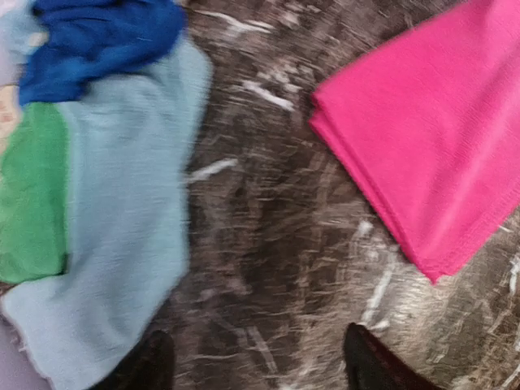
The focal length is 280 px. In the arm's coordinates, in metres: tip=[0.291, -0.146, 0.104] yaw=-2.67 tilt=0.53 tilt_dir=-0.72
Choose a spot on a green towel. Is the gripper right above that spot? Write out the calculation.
Green towel: at (35, 160)
Where the gripper would land: (288, 283)
Offset right in the image: about -0.209 m
Offset up in the image: about 0.096 m
Image right, in the arm's axes = (cos(yaw), sin(yaw)) = (cos(-2.67), sin(-2.67)) = (-0.891, -0.454)
Image up, in the arm's axes = (-sin(yaw), cos(yaw)) = (0.454, -0.891)
Move = offset right * image right + offset up * image up = -0.209 * (-0.891, -0.454) + 0.096 * (0.454, -0.891) = (0.230, 0.009) m
Goal = tip + move = (0.291, -0.146) + (0.230, 0.009) = (0.521, -0.137) m
Distance to move = sqrt(0.230^2 + 0.009^2) = 0.230 m
Lined up (within 0.02 m)? 0.230 >= 0.02, so no
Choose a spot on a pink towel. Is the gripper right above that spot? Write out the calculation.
Pink towel: at (419, 118)
Where the gripper would land: (288, 283)
Offset right in the image: about 0.092 m
Offset up in the image: about 0.106 m
Image right, in the arm's axes = (cos(yaw), sin(yaw)) = (cos(-2.67), sin(-2.67)) = (-0.891, -0.454)
Image up, in the arm's axes = (-sin(yaw), cos(yaw)) = (0.454, -0.891)
Move = offset right * image right + offset up * image up = 0.092 * (-0.891, -0.454) + 0.106 * (0.454, -0.891) = (-0.034, -0.136) m
Goal = tip + move = (0.291, -0.146) + (-0.034, -0.136) = (0.257, -0.282) m
Distance to move = sqrt((-0.034)^2 + (-0.136)^2) = 0.140 m
Lined up (within 0.02 m)? 0.140 >= 0.02, so no
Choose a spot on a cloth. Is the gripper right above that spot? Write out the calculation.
Cloth: at (100, 38)
Where the gripper would land: (288, 283)
Offset right in the image: about -0.150 m
Offset up in the image: about 0.202 m
Image right, in the arm's axes = (cos(yaw), sin(yaw)) = (cos(-2.67), sin(-2.67)) = (-0.891, -0.454)
Image up, in the arm's axes = (-sin(yaw), cos(yaw)) = (0.454, -0.891)
Move = offset right * image right + offset up * image up = -0.150 * (-0.891, -0.454) + 0.202 * (0.454, -0.891) = (0.225, -0.112) m
Goal = tip + move = (0.291, -0.146) + (0.225, -0.112) = (0.516, -0.258) m
Distance to move = sqrt(0.225^2 + (-0.112)^2) = 0.251 m
Lined up (within 0.02 m)? 0.251 >= 0.02, so no
